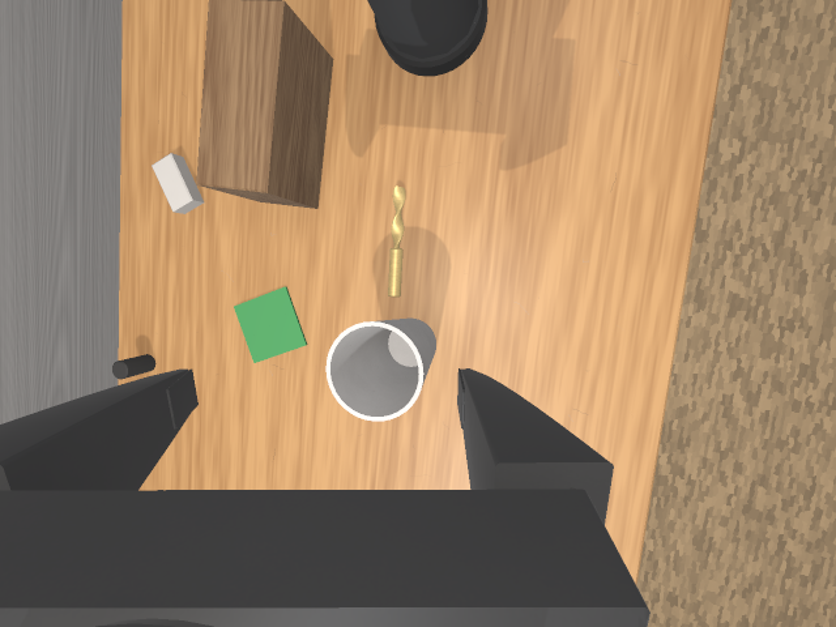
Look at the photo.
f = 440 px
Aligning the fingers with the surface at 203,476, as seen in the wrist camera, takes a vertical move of 21.6 cm down.
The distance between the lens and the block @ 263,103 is 30.8 cm.
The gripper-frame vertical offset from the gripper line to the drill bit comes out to 1.8 cm up.
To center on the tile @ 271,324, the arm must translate left.
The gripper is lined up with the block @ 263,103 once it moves 7.1 cm to the left and 12.7 cm up.
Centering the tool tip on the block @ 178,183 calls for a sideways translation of 18.4 cm to the left.
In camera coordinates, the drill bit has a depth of 37.8 cm.
